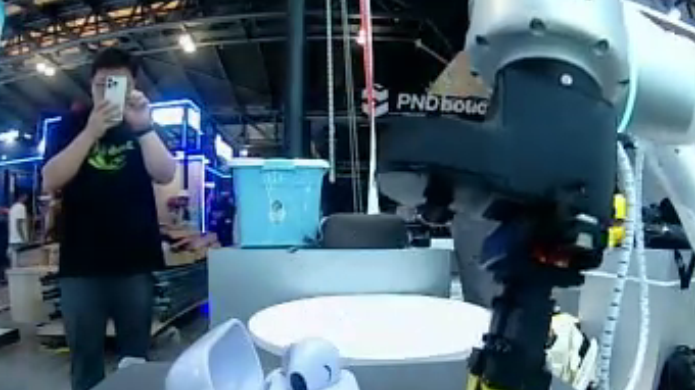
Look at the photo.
**Question:** The earbud width? Reply in plain English.
**Answer:** Maybe 1.4 cm.

**Question:** How far away does the earbud sit from the point where this was shot? Reply in plain English.
**Answer:** Roughly 10.1 cm.

